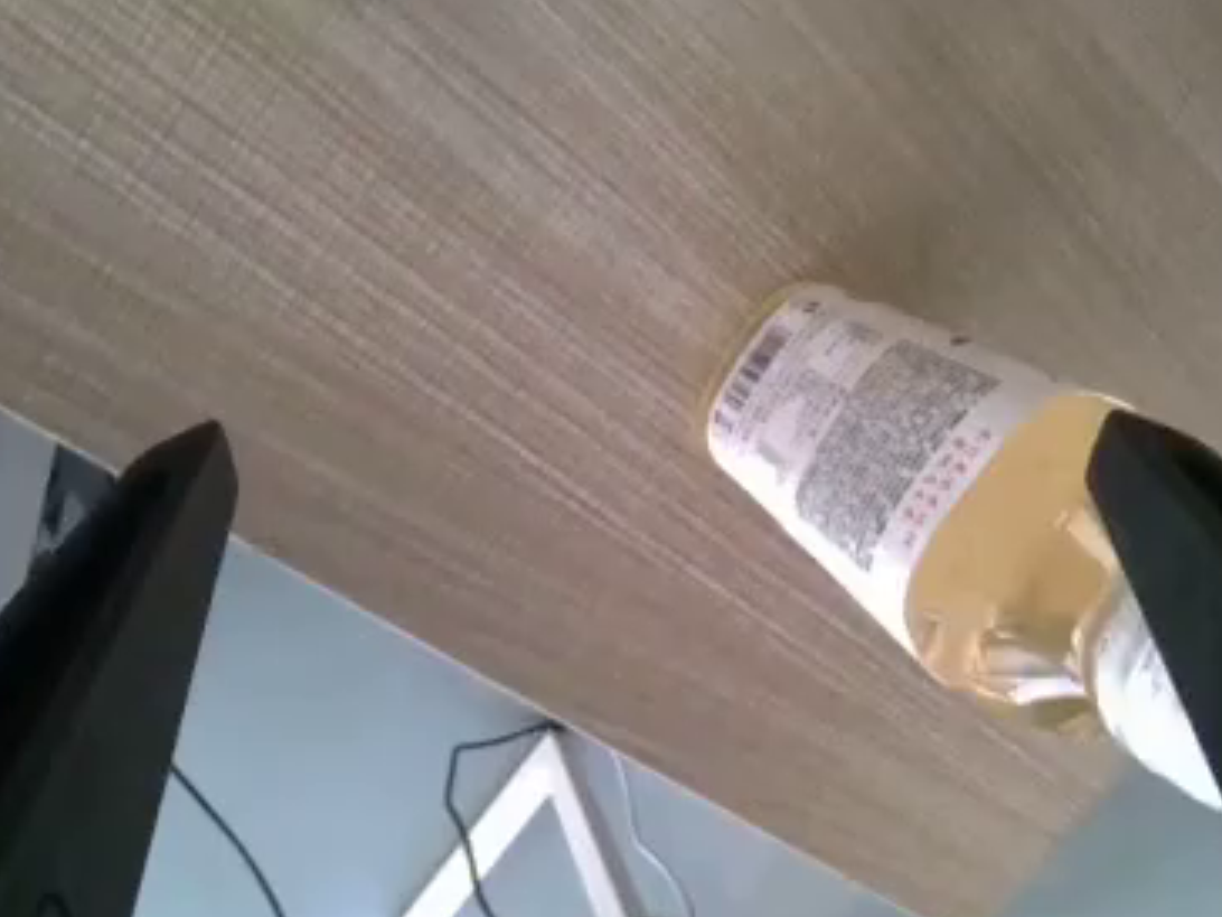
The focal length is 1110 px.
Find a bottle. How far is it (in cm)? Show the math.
Pixel: (898, 438)
Edge pixels: (933, 676), (1056, 385)
Size in pixels = √((1056 - 933)² + (676 - 385)²) = 316 px
Actual size ≈ 6.0 cm
Depth = focal length · actual size / size in pixels = 1110 · 6.0 / 316 = 21.1 cm
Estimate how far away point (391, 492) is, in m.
0.311
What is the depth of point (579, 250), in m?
0.298
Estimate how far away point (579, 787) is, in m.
1.122
